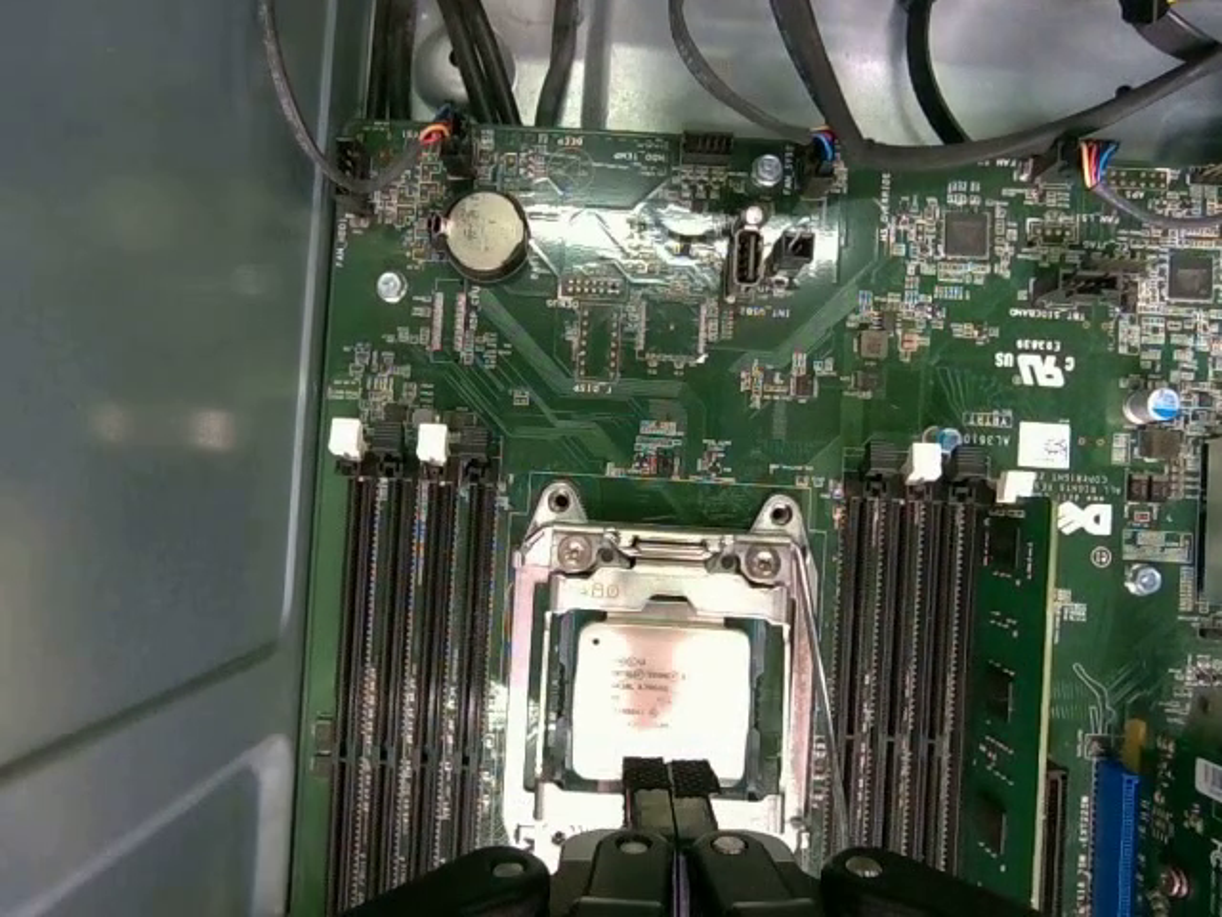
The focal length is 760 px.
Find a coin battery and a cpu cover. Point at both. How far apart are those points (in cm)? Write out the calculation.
Coin battery: at (482, 234), depth ≈ 18.8 cm
Cpu cover: at (545, 690), depth ≈ 18.9 cm
Gap in the image plane ≈ 11.5 cm
Depth gap = 18.9 - 18.8 = 0.1 cm
Total distance = sqrt(gap in the image plane^2 + depth gap^2) = sqrt(11.5^2 + 0.1^2) = 11.5 cm
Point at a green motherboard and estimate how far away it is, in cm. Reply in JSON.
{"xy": [631, 365], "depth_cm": 19.3}
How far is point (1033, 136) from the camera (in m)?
0.18
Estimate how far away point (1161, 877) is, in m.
0.17
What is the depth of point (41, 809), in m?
0.11
